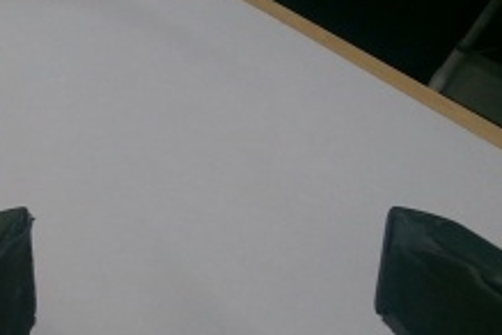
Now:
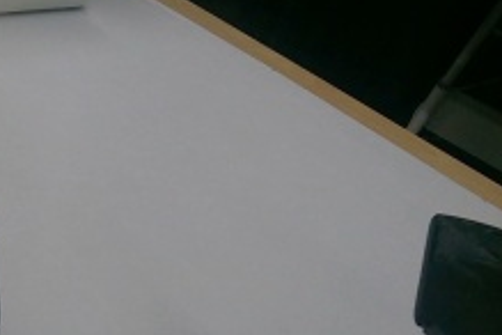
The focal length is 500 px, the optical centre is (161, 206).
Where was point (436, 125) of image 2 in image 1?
[456, 86]
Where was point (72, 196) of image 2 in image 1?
[69, 148]
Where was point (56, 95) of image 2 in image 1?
[53, 48]
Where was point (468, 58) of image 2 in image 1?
[489, 18]
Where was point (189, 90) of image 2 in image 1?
[194, 44]
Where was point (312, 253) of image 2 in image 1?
[324, 206]
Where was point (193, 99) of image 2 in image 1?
[198, 53]
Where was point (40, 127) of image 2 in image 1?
[36, 80]
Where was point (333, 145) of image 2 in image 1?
[346, 99]
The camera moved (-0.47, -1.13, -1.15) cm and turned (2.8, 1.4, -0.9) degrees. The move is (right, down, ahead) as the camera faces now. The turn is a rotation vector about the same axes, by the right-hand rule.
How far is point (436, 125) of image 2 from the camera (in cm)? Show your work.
Match in image 1: (456, 86)
Lens distortion: small
With the camera's turn undone = (456, 86) rotated by (-2.8, -1.4, 0.9) degrees = (438, 117)
Disparity in y = 117 - 125 = -8 px, too small to triangulate
Depth by eye ≈ 160.6 cm
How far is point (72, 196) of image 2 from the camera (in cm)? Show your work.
Match in image 1: (69, 148)
Lens distortion: small
With the camera's turn undone = (69, 148) rotated by (-2.8, -1.4, 0.9) degrees = (57, 171)
Disparity in y = 171 - 196 = -25 px
Pixels from centre = 171 - 206 = -35 px
Depth = (focal length × move down - pixels from centre × move ahead) / disparity = (500 × (-1.13) - (-35) × (-1.15)) / (-25) = (-565 - 40.25) / (-25) = -605.25 / (-25) = 24.2 cm
